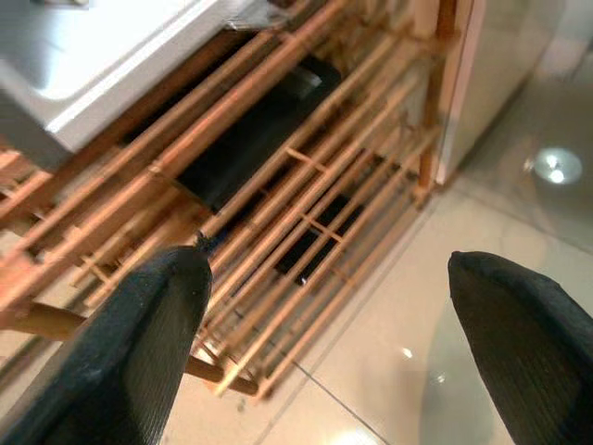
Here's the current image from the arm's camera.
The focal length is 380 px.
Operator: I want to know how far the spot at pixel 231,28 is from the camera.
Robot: 27.5 cm
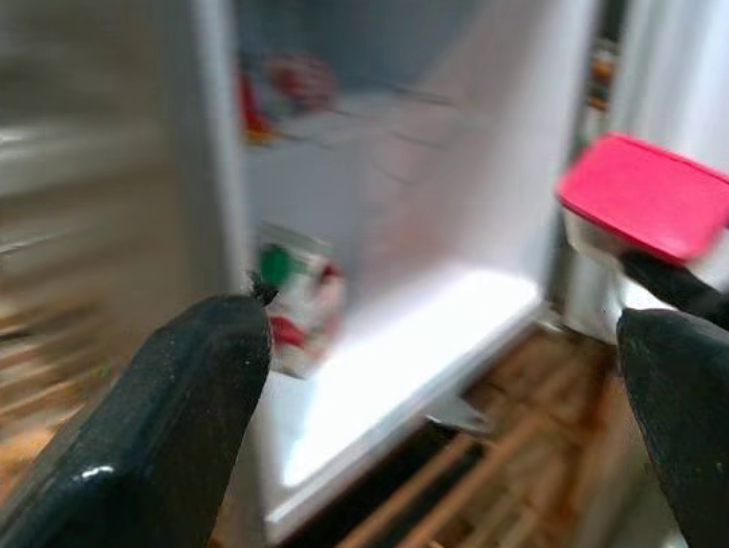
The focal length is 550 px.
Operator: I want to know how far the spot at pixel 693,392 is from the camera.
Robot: 7.5 cm
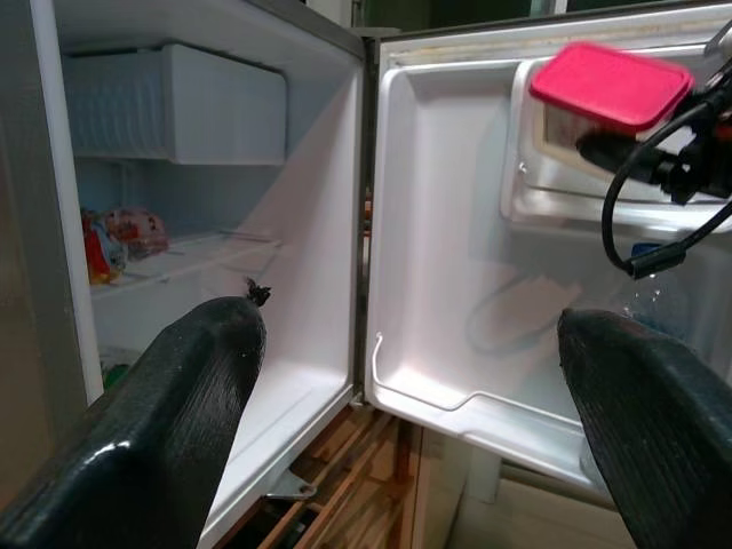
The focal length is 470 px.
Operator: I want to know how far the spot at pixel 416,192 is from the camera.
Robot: 51.5 cm
